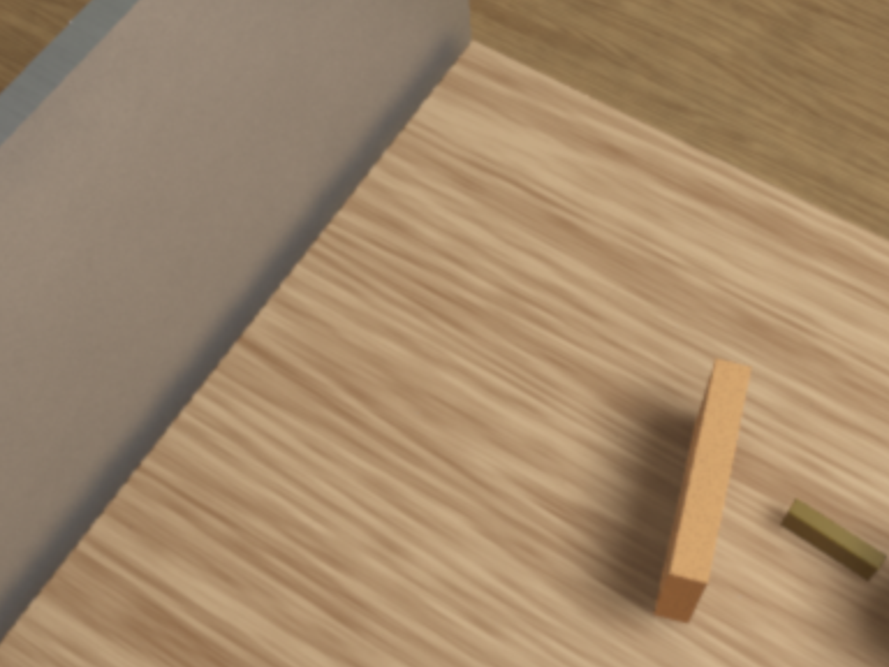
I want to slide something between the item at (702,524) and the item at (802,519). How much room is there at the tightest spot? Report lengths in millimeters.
44

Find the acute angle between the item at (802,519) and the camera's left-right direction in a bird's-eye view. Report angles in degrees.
37

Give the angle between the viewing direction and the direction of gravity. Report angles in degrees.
26

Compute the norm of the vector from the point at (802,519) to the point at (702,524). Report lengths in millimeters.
102

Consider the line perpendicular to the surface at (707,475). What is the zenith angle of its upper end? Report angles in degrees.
0

